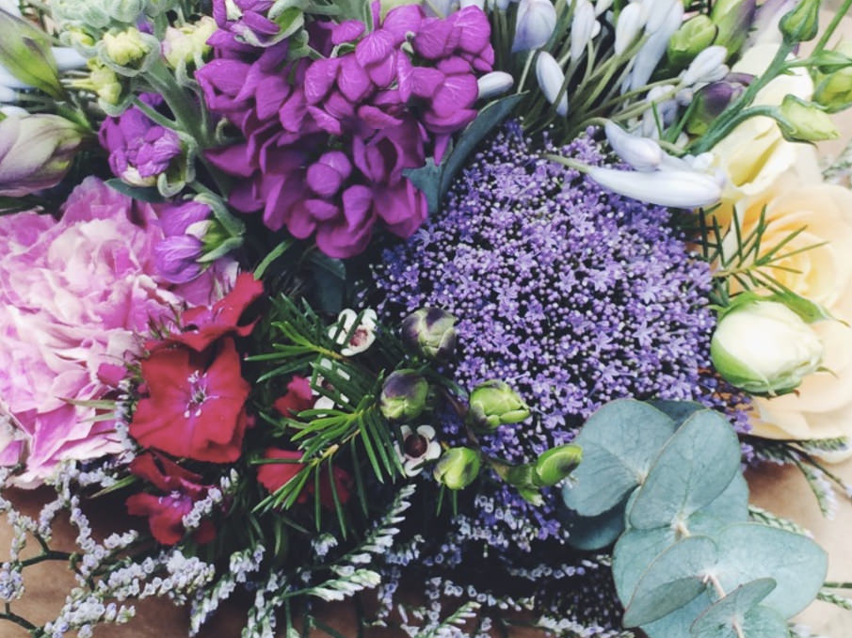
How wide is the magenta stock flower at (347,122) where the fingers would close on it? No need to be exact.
3 inches

